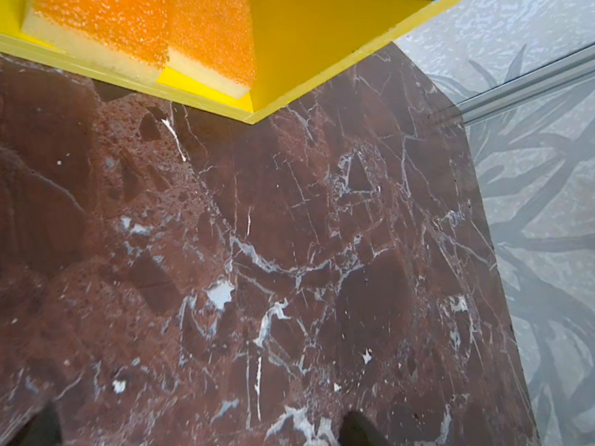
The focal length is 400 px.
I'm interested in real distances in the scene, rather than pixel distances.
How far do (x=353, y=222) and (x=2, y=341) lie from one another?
29.8cm

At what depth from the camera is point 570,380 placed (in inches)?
27.24

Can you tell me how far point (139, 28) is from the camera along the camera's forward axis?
0.188m

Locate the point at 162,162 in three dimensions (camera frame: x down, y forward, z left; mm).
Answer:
(-33, 222, 78)

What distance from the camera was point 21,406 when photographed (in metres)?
0.138

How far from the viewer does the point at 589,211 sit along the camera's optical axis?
28.42 inches

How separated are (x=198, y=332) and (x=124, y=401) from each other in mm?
53

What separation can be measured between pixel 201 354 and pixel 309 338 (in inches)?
3.79

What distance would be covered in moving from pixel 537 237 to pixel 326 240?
1.755 ft

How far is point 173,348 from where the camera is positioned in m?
0.200

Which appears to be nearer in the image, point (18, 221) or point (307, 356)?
point (18, 221)

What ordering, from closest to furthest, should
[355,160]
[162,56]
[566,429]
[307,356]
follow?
[162,56]
[307,356]
[355,160]
[566,429]

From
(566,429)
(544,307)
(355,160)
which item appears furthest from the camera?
(544,307)

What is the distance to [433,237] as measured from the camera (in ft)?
1.728

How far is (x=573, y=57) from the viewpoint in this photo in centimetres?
74.4

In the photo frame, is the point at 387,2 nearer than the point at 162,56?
No

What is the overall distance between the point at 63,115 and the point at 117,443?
5.71 inches

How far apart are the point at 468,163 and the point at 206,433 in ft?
2.082

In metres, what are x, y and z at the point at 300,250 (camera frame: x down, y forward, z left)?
(0.019, 0.308, 0.001)

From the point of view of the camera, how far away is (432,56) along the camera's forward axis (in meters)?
0.711

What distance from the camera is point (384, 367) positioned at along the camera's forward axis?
1.189 ft

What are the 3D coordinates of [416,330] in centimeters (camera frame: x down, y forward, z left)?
(9.5, 42.7, -10.6)

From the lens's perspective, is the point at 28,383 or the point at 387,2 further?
the point at 387,2
